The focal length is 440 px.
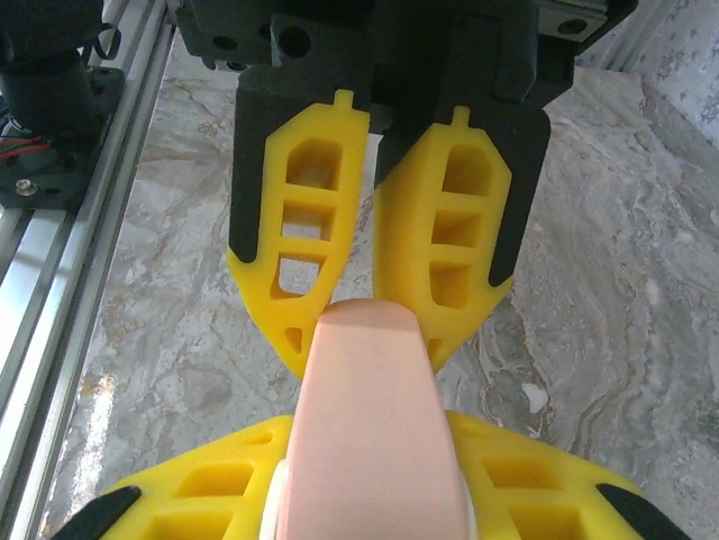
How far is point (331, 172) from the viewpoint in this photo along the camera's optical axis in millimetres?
94

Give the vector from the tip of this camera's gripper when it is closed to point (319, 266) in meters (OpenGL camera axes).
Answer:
(-0.010, 0.036, -0.004)

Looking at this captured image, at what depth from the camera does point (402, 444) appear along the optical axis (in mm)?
61

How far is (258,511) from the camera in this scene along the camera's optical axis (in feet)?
0.193

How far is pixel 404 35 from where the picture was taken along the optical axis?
0.094 m

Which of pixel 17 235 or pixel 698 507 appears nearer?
pixel 698 507

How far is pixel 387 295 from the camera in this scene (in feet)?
0.356

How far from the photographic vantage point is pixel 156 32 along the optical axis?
53.1 cm

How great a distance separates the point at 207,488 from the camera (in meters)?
0.066

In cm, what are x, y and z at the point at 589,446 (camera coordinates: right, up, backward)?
(15.1, -11.6, -28.7)

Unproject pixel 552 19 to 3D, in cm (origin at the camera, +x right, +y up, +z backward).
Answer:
(4.4, 5.8, -10.0)

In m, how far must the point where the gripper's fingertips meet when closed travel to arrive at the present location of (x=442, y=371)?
0.220

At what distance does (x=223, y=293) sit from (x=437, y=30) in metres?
0.258

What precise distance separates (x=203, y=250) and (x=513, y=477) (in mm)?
306

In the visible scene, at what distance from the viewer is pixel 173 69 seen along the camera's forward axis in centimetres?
48.0

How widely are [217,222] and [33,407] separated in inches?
6.83

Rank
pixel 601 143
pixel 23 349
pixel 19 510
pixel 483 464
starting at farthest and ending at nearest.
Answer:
pixel 601 143, pixel 23 349, pixel 19 510, pixel 483 464

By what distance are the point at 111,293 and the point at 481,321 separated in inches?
10.91

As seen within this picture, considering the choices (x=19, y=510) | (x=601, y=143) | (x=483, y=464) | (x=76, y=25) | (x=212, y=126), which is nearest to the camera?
(x=483, y=464)

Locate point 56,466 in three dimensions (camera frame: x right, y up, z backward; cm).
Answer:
(-16.0, -10.3, -22.8)

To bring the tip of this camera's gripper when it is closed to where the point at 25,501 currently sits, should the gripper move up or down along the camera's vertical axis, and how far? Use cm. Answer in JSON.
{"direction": "down", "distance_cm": 8.0}

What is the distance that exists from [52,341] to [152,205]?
0.423 ft

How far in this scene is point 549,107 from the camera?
22.97 inches

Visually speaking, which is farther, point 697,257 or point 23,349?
point 697,257

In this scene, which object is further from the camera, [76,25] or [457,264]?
[76,25]

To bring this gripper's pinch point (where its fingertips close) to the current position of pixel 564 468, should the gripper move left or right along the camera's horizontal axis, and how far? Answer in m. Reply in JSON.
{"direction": "right", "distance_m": 0.030}

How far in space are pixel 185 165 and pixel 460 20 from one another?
0.353 metres
